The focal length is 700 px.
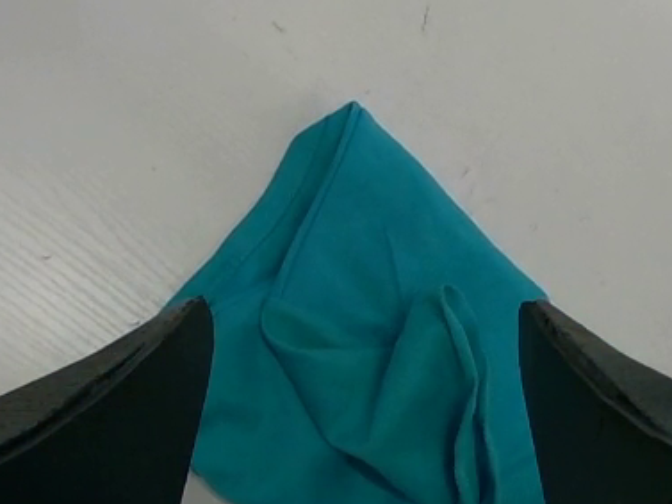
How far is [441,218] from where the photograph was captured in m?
0.359

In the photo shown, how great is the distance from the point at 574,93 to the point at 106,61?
268mm

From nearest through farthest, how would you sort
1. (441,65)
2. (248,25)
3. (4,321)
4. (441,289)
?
(4,321)
(441,289)
(248,25)
(441,65)

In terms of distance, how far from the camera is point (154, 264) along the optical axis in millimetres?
317

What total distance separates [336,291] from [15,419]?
0.240 metres

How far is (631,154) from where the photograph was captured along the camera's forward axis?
425 millimetres

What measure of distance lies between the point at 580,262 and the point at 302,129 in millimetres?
177

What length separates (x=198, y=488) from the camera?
11.84 inches

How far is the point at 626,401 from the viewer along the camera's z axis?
0.088 metres

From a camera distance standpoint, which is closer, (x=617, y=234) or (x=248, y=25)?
(x=248, y=25)

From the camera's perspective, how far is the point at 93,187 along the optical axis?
31.5 cm

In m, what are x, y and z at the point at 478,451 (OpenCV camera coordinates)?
(0.068, 0.095, 0.331)

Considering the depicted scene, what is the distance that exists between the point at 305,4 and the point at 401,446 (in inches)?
8.96

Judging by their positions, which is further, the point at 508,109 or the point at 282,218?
the point at 508,109

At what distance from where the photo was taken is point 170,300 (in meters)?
0.316

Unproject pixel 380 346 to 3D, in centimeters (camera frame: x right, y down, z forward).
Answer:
(2.1, 4.3, 32.5)

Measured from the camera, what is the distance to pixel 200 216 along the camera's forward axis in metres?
0.328

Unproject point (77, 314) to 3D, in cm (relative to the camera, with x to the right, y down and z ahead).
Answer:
(-10.8, 2.6, 30.3)

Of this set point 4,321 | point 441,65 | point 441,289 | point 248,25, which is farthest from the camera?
point 441,65

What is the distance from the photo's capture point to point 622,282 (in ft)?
1.326

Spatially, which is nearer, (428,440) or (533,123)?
(428,440)

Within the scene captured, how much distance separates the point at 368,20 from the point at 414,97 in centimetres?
4.9

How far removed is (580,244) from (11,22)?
0.312 m
